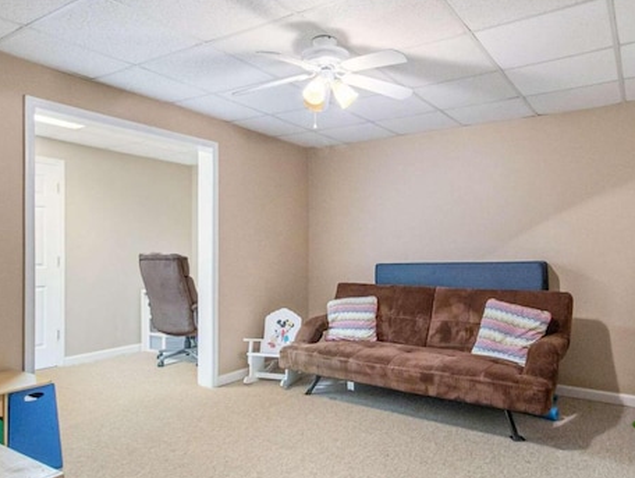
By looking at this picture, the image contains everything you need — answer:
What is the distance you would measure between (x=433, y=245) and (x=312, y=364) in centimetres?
172

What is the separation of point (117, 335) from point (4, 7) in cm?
405

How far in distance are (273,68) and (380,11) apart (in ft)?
3.15

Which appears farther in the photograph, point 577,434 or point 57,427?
point 577,434

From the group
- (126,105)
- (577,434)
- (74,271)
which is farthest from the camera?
(74,271)

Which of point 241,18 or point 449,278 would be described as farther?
point 449,278

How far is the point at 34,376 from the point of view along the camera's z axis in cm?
276

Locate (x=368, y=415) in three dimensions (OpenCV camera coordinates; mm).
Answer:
(372, 1293, 3485)

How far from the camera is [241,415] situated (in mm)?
3499

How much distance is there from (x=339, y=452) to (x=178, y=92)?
2763 mm

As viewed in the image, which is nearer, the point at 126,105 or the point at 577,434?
the point at 577,434

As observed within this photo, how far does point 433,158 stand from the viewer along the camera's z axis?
15.4 feet

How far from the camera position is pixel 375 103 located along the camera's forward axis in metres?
3.85

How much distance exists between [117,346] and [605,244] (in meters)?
5.14

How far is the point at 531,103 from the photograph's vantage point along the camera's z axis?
381 cm

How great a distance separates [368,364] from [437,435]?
69 cm

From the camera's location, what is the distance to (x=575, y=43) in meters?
2.73

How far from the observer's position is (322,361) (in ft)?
12.4

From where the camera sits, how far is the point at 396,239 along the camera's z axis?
16.1 feet

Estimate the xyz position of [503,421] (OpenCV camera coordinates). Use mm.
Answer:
(1315, 1291, 3355)

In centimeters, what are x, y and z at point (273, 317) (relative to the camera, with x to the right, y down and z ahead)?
(-42, 75, 461)

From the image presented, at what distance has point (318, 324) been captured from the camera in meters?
4.31

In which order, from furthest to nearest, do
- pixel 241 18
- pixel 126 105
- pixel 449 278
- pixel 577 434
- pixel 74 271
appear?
pixel 74 271 > pixel 449 278 > pixel 126 105 > pixel 577 434 > pixel 241 18
